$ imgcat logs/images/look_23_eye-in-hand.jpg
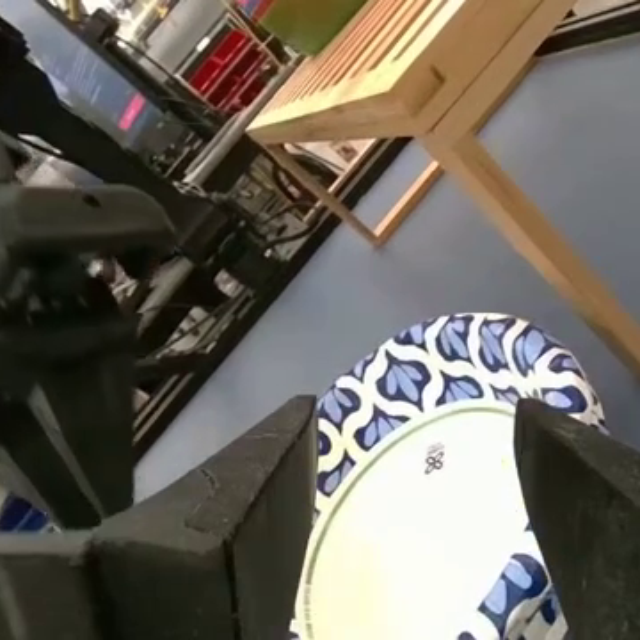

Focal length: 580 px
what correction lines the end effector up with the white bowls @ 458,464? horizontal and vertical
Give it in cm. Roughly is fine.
right 3 and down 10
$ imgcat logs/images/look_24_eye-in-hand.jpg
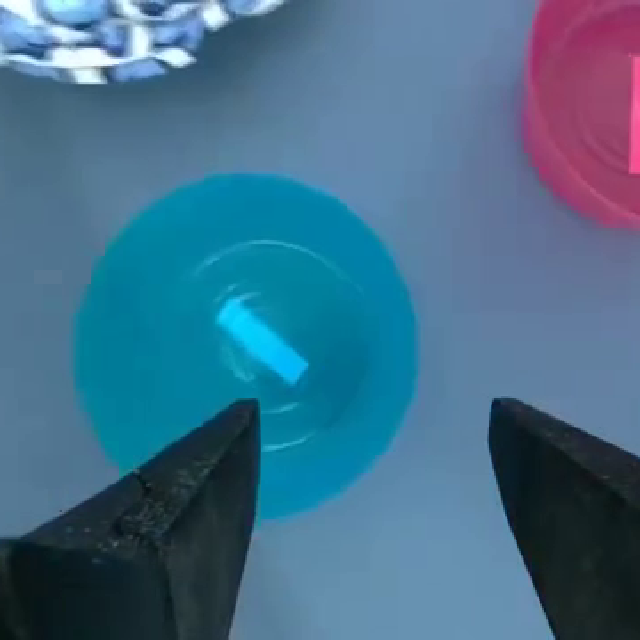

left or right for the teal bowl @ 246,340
left
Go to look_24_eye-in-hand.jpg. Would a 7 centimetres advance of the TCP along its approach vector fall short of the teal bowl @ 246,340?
Yes.
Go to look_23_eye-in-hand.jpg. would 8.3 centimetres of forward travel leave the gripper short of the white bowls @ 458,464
Yes.
